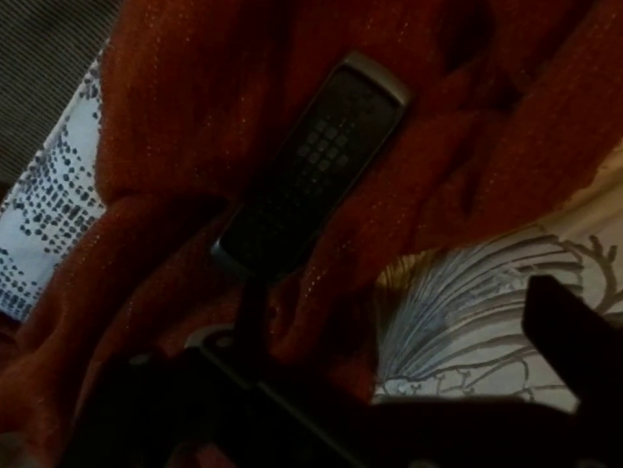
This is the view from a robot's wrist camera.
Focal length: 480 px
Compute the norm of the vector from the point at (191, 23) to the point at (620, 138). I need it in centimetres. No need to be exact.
21 centimeters
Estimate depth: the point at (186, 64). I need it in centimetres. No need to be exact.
25 centimeters
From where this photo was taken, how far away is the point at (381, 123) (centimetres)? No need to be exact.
27 centimeters
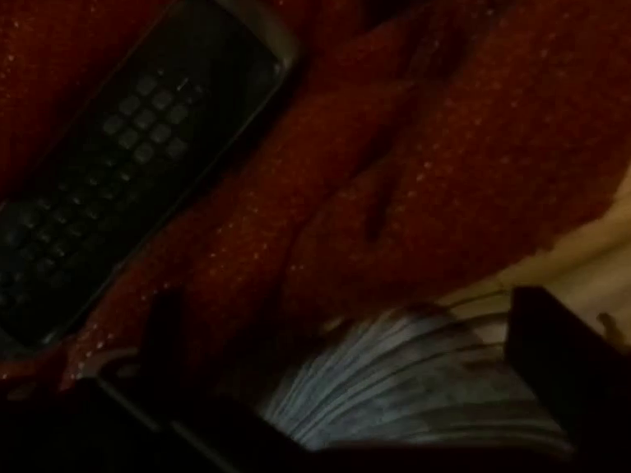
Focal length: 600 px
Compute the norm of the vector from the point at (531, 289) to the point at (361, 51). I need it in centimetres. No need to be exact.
10 centimeters
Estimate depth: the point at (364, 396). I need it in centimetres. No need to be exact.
18 centimeters
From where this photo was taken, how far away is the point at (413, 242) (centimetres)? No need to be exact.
15 centimeters
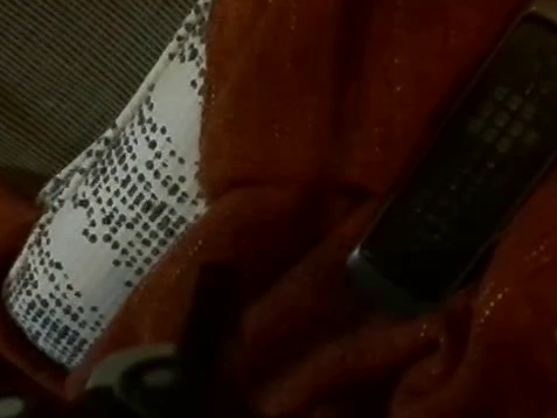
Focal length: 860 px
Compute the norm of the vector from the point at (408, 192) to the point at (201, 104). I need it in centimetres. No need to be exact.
12 centimeters
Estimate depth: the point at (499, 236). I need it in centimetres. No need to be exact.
38 centimeters
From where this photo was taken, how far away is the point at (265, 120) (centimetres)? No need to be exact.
37 centimeters
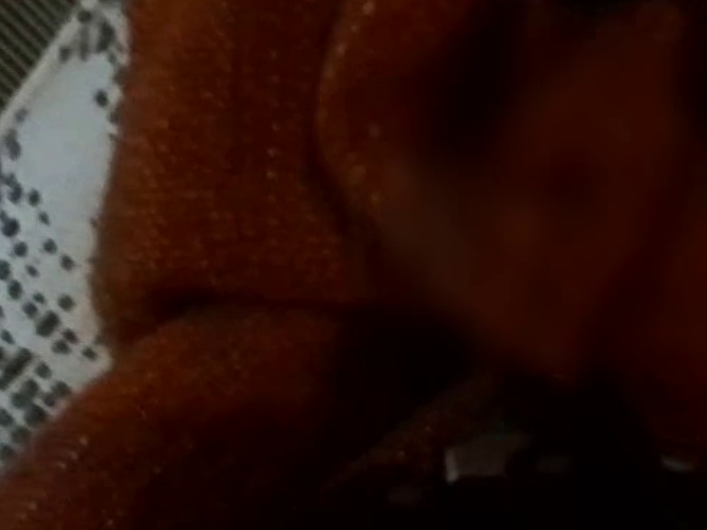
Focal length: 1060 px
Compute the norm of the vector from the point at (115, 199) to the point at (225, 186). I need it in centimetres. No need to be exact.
3 centimeters
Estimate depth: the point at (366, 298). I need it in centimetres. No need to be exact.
20 centimeters
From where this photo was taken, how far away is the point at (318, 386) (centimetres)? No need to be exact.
21 centimeters
